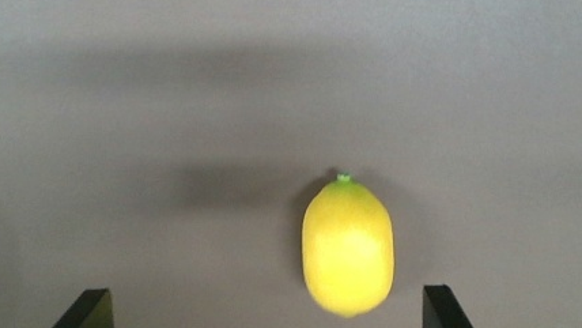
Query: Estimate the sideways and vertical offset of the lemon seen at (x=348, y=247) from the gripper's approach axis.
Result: right: 4.0 centimeters / down: 4.7 centimeters
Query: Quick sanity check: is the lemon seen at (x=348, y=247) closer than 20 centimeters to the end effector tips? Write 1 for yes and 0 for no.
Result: 1
